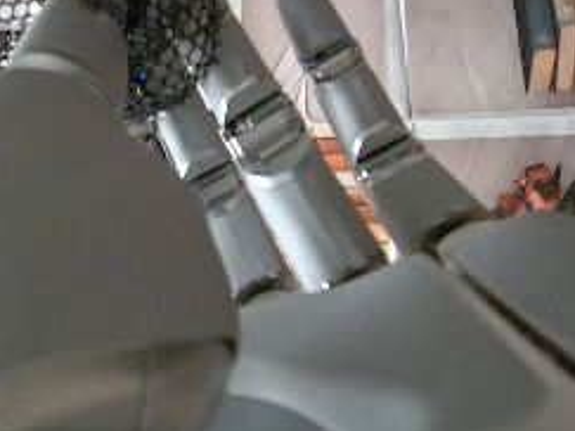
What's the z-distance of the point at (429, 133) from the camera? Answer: It's roughly 489 mm from the lens.
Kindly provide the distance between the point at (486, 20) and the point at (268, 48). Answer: About 189 mm, straight-line.
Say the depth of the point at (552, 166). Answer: The depth is 469 mm.
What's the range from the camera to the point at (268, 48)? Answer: Close to 527 mm.
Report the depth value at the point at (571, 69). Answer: It's about 470 mm away.
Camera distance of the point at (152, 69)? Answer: Looks like 118 mm.
